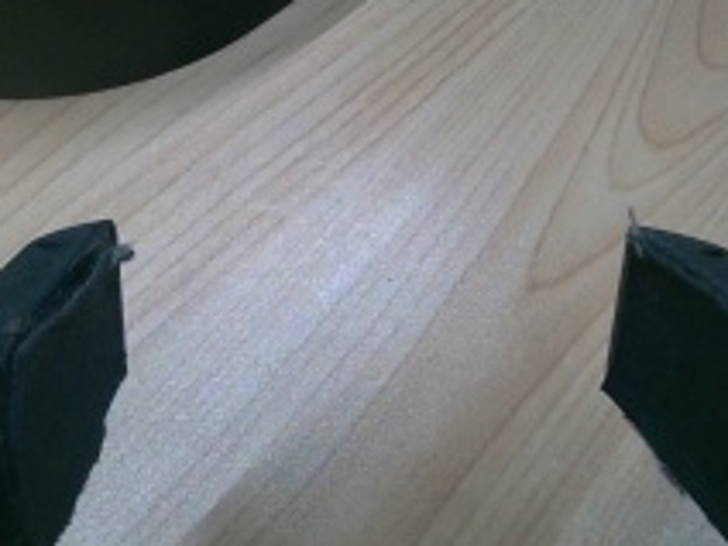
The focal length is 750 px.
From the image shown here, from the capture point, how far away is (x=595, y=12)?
18.7 cm

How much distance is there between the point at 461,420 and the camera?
0.132 m

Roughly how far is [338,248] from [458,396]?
38mm

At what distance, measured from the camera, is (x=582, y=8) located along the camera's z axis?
0.616 ft

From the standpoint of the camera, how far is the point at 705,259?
8.0 cm

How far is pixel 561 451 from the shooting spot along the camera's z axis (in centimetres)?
12.9

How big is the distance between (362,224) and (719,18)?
106mm

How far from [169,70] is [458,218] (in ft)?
0.262

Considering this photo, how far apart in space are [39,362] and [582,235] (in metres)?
0.110

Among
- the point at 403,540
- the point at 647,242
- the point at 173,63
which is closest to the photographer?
the point at 647,242

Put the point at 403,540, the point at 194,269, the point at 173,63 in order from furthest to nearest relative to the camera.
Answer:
the point at 173,63, the point at 194,269, the point at 403,540

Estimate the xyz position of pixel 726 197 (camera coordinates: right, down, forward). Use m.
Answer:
(0.073, -0.016, 0.157)

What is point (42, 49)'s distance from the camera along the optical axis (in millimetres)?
161

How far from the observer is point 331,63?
0.179 m

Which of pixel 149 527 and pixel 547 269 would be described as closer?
pixel 149 527

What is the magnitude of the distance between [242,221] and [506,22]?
0.086 m

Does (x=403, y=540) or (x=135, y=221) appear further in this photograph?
(x=135, y=221)

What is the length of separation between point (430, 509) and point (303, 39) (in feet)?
0.380

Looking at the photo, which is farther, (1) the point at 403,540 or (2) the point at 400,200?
(2) the point at 400,200

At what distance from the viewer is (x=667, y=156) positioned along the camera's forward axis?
0.534 feet

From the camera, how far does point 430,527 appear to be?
12.3cm

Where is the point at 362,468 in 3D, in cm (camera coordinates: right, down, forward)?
(-0.1, 3.3, 12.7)

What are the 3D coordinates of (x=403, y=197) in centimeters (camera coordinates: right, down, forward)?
(0.8, -1.6, 15.7)
